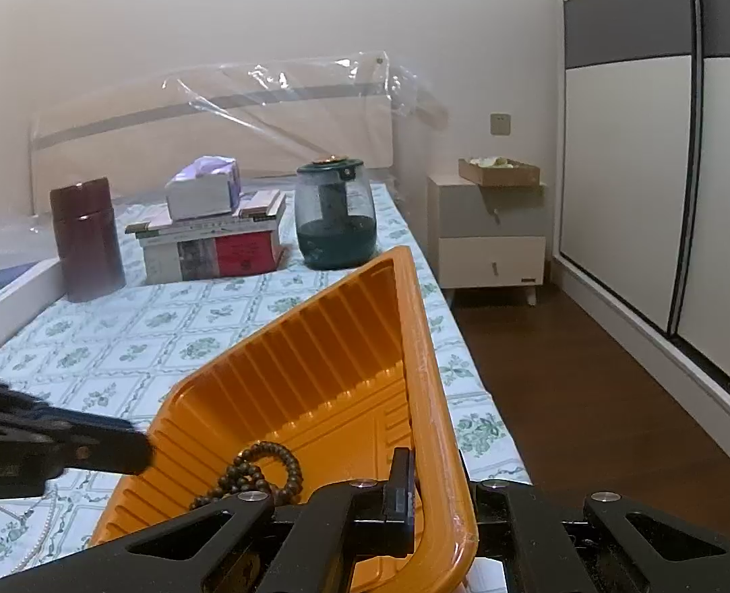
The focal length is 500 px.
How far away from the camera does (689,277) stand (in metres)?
1.16

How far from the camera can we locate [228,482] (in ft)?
0.93

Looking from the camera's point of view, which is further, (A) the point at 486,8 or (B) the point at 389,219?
(A) the point at 486,8

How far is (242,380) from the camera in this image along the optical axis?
1.141 ft

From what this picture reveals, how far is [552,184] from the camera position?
1993mm

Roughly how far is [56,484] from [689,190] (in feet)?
4.62

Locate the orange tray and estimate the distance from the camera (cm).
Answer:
[319,360], 34.0 cm

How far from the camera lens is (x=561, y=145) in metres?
1.90

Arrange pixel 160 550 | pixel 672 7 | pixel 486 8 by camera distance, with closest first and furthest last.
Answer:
pixel 160 550
pixel 672 7
pixel 486 8

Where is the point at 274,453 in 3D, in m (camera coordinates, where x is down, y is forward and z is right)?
(0.101, 0.316, -0.061)

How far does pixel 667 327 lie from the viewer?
49.37 inches

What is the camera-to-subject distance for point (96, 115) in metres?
1.80

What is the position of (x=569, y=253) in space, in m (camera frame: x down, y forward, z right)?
(-0.186, 1.929, 0.820)

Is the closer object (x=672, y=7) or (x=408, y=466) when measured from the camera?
(x=408, y=466)

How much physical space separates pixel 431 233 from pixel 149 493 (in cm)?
170.6

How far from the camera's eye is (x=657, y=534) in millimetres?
63

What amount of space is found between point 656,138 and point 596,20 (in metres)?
0.57

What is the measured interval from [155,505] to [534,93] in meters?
2.05
